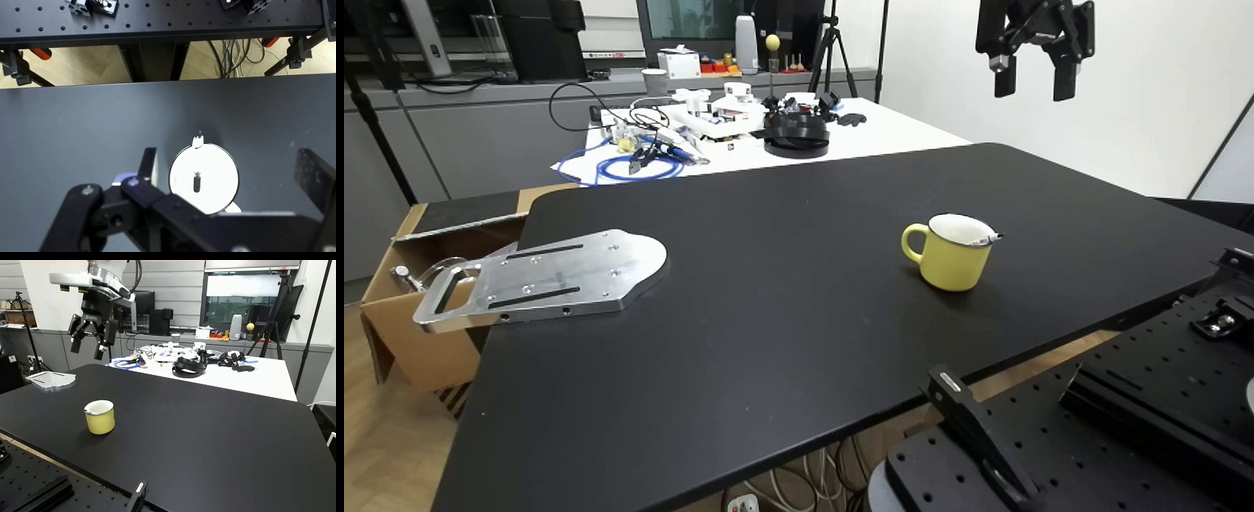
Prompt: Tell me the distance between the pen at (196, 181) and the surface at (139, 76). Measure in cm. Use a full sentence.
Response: The distance from the pen at (196, 181) to the surface at (139, 76) is 67.0 cm.

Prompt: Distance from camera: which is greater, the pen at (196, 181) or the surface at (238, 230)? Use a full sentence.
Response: Of the pen at (196, 181) and the surface at (238, 230), the one sitting further away is the pen at (196, 181).

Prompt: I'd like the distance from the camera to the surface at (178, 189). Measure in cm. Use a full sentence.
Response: The surface at (178, 189) appears at a camera distance of 33.8 cm.

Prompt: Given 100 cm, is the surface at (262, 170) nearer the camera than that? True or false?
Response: True

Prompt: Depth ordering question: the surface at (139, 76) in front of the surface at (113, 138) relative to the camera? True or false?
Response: False

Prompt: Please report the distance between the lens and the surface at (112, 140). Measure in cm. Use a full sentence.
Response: The surface at (112, 140) has a depth from the camera of 42.5 cm.

